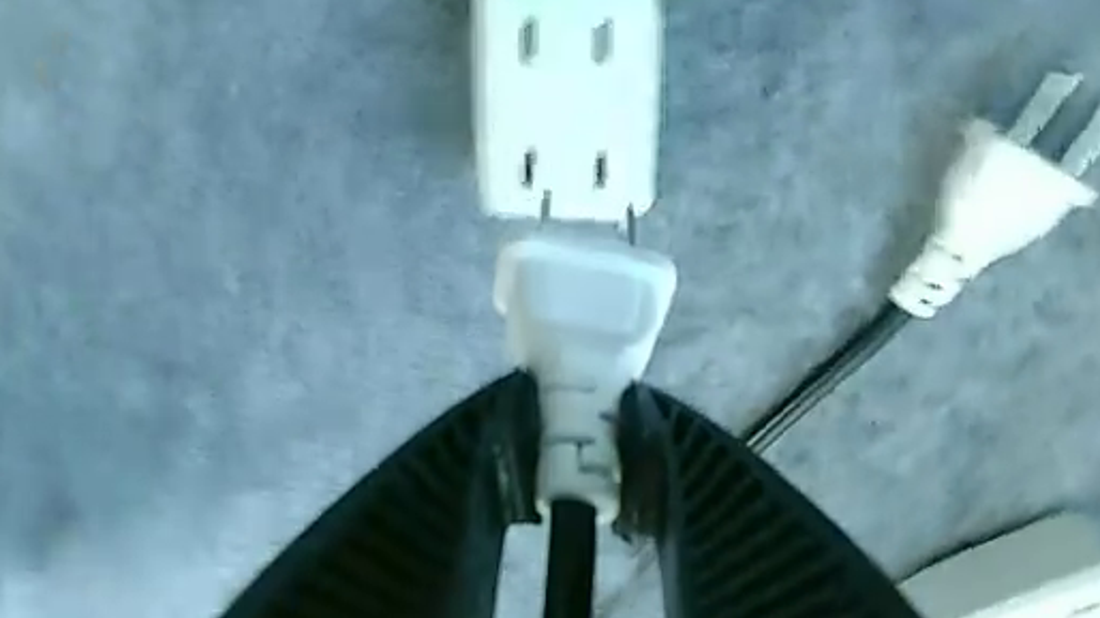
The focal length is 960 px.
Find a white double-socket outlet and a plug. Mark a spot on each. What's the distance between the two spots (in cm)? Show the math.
White double-socket outlet: pixel (1030, 608), depth ≈ 21.2 cm
Plug: pixel (1006, 195), depth ≈ 18.2 cm
Gap in the image plane ≈ 9.1 cm
Depth gap = 21.2 - 18.2 = 3.0 cm
Total distance = √(gap in the image plane² + depth gap²) = √(9.1² + 3.0²) = 9.6 cm
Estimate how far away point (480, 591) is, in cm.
10.0
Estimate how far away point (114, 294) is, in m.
0.19
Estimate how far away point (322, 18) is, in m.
0.17
